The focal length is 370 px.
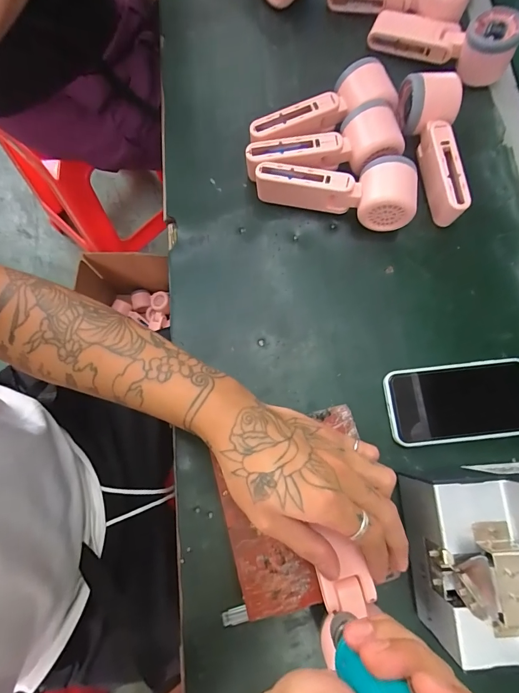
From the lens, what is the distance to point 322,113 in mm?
404

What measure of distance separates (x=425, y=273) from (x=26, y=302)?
398 millimetres

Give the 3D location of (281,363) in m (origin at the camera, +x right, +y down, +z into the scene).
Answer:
(0.023, 0.018, 0.389)

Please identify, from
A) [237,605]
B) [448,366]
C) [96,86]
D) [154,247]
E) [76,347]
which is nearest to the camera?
[76,347]

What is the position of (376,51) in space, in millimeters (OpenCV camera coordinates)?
(147, -370, 464)

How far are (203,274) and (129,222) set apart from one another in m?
0.962

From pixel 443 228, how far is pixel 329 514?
0.339 m

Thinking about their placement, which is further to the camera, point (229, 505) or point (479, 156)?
point (479, 156)

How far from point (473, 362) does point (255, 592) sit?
298mm

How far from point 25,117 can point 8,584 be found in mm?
700

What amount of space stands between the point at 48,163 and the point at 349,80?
0.639 m

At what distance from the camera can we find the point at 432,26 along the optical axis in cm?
44.8

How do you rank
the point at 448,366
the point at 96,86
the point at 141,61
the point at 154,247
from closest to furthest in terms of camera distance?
the point at 448,366, the point at 96,86, the point at 141,61, the point at 154,247

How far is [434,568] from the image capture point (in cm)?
28.9

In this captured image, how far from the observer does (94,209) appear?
91.3cm

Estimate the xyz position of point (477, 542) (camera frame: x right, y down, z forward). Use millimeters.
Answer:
(160, 144, 271)

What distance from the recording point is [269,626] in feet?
1.061

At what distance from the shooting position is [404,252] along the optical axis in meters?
0.417

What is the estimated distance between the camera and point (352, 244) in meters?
0.416

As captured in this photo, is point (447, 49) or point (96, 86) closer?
point (447, 49)

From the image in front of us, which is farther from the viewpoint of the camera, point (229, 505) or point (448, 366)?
point (448, 366)

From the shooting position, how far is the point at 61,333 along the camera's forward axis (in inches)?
11.87

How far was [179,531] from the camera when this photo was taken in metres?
0.347
